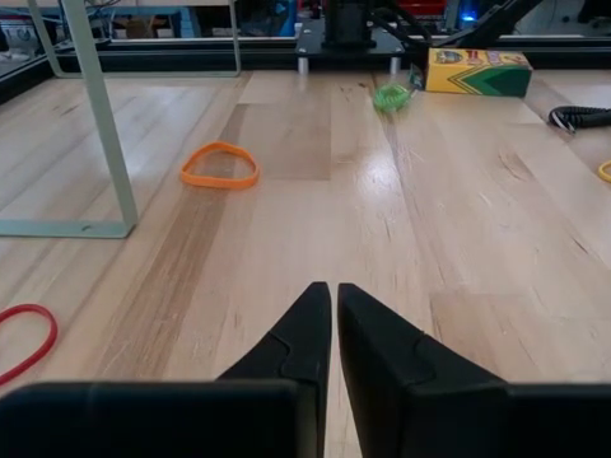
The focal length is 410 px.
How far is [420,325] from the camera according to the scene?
0.586ft

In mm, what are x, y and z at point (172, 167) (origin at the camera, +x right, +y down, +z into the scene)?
(-98, -45, 302)

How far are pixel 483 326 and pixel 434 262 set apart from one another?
43mm

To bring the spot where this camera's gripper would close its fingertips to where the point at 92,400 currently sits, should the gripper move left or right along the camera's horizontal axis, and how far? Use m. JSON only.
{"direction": "left", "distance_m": 0.026}

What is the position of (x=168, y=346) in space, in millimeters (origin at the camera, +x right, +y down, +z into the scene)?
(-57, 49, 170)

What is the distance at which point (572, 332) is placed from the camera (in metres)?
0.174

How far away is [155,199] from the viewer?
0.265 meters

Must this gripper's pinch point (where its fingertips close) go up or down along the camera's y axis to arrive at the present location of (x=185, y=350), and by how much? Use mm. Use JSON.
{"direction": "down", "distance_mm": 30}

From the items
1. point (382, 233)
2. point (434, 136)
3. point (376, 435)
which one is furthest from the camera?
point (434, 136)

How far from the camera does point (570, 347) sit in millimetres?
168

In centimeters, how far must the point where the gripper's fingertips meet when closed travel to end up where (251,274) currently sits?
10.3

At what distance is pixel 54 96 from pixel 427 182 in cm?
40.8

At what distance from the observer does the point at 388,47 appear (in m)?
0.475

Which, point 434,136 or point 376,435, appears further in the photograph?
point 434,136

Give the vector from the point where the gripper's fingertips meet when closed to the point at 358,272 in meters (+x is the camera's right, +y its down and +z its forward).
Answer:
(0.018, 0.002, 0.096)

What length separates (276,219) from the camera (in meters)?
0.244

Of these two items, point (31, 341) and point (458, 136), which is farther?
point (458, 136)

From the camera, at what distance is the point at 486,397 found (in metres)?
0.038

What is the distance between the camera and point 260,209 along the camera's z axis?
0.832ft

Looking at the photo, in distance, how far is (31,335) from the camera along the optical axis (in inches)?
6.90

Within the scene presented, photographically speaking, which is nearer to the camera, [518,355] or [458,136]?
[518,355]

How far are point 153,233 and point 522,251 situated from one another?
0.203 m

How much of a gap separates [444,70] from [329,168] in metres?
0.206

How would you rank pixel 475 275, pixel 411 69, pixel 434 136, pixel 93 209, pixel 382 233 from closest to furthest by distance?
1. pixel 475 275
2. pixel 382 233
3. pixel 93 209
4. pixel 434 136
5. pixel 411 69

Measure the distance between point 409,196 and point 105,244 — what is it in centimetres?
18.4

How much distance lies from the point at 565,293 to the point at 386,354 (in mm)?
166

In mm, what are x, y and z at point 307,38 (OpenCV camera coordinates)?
(2, -233, 506)
